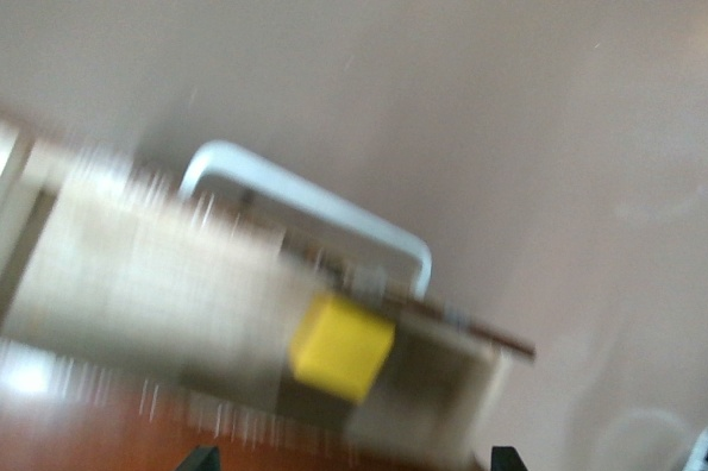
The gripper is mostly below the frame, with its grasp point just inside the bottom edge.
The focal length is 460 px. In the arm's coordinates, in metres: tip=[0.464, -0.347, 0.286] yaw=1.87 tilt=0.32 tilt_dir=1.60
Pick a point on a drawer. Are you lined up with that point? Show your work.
Drawer: at (132, 287)
Spot straight below the gripper: (302, 355)
Error right in the picture ≈ -0.095 m
Error up in the picture ≈ 0.047 m
Picture right, in the arm's axes = (cos(yaw), sin(yaw)) = (cos(1.87), sin(1.87)) = (-0.295, 0.956)
Picture up, in the arm's axes = (-sin(yaw), cos(yaw)) = (-0.956, -0.295)
Move = error right × picture right + error up × picture up = -0.095 × (-0.295, 0.956) + 0.047 × (-0.956, -0.295) = (-0.017, -0.105) m
Goal = tip + move = (0.464, -0.347) + (-0.017, -0.105) = (0.447, -0.452) m
Distance to move = √((-0.017)² + (-0.105)²) = 0.106 m
Lined up (within 0.02 m)? 0.106 ≥ 0.02, so no
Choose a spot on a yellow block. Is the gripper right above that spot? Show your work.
Yellow block: at (343, 347)
Spot straight below the gripper: (302, 355)
Error right in the picture ≈ 0.026 m
Error up in the picture ≈ 0.002 m
Picture right, in the arm's axes = (cos(yaw), sin(yaw)) = (cos(1.87), sin(1.87)) = (-0.295, 0.956)
Picture up, in the arm's axes = (-sin(yaw), cos(yaw)) = (-0.956, -0.295)
Move = error right × picture right + error up × picture up = 0.026 × (-0.295, 0.956) + 0.002 × (-0.956, -0.295) = (-0.010, 0.024) m
Goal = tip + move = (0.464, -0.347) + (-0.010, 0.024) = (0.454, -0.323) m
Distance to move = √((-0.010)² + 0.024²) = 0.026 m
Lined up (within 0.02 m)? 0.026 ≥ 0.02, so no
